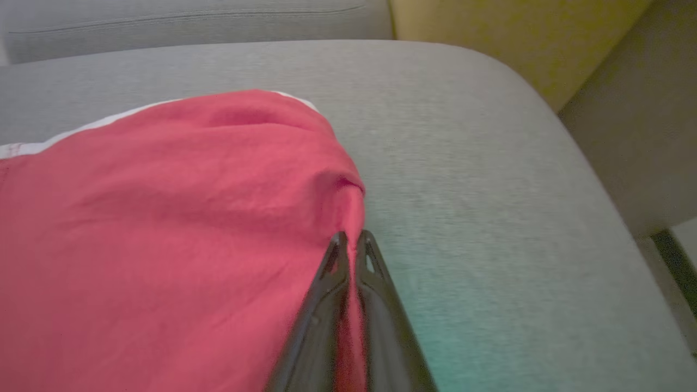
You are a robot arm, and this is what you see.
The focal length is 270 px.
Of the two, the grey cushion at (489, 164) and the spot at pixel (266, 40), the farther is the spot at pixel (266, 40).
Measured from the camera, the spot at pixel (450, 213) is 16 cm away.
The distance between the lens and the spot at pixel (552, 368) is 12 cm.
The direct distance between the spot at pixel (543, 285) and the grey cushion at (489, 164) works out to 8 cm.
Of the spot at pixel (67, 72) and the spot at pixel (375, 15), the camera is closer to the spot at pixel (67, 72).
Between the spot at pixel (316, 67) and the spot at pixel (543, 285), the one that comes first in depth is the spot at pixel (543, 285).
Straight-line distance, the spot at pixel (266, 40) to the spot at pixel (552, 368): 43 cm.
